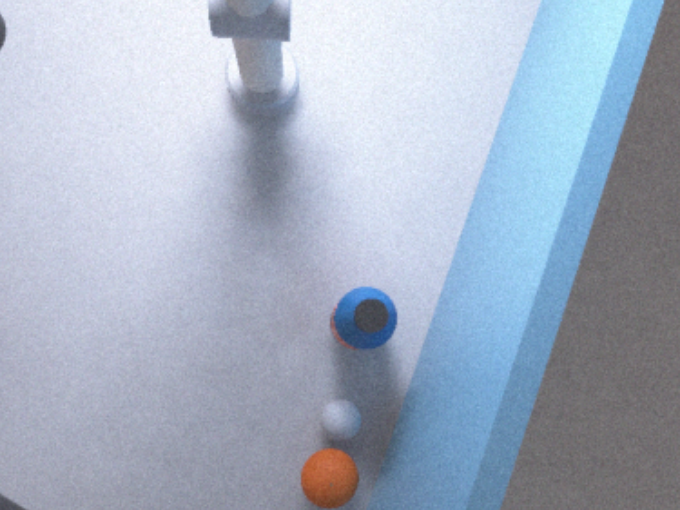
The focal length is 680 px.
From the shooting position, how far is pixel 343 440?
696mm

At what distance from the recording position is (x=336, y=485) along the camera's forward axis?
2.171 ft

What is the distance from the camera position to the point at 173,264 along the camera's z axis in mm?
739

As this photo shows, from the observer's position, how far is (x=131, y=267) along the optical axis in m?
0.74

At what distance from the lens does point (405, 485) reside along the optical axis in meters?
0.57

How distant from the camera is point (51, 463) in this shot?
70.3 centimetres

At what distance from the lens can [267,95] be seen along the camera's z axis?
2.409 ft

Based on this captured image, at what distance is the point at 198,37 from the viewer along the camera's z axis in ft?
2.54

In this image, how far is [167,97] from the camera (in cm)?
76.4
